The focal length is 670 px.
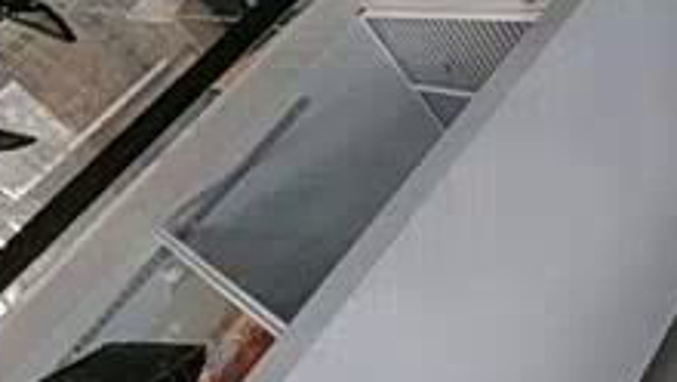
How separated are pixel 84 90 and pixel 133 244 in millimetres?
222

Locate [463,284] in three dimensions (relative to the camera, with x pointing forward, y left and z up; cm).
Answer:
(59.9, -11.4, -8.4)

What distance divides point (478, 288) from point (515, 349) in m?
0.094

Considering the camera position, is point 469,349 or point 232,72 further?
point 232,72

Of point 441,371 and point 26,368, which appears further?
point 26,368

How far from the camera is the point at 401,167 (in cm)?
120.1

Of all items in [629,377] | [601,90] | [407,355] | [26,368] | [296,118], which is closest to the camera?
[407,355]

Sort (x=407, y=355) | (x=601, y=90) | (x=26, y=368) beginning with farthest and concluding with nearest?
(x=26, y=368)
(x=601, y=90)
(x=407, y=355)

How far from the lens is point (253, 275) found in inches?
42.86

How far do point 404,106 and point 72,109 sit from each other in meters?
0.515

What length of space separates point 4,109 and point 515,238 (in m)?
0.694

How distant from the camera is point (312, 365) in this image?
533 millimetres

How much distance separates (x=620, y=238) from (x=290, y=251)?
55.8cm

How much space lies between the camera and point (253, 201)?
106.5cm

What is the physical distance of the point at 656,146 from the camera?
0.730 m

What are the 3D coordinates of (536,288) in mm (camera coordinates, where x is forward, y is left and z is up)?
(657, -200, -98)

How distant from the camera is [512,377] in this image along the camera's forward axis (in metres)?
0.660

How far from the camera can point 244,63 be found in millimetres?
1018

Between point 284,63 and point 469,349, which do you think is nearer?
point 469,349

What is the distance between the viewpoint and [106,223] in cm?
96.0

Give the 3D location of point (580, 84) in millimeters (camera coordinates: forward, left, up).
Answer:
(635, -242, 106)

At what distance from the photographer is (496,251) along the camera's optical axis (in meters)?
0.616

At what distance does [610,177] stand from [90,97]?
70.3 centimetres
